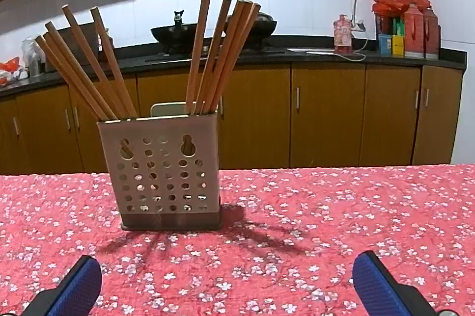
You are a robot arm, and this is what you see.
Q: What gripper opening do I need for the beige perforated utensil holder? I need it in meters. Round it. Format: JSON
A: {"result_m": 0.12}
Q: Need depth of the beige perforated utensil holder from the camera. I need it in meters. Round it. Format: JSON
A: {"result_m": 0.32}
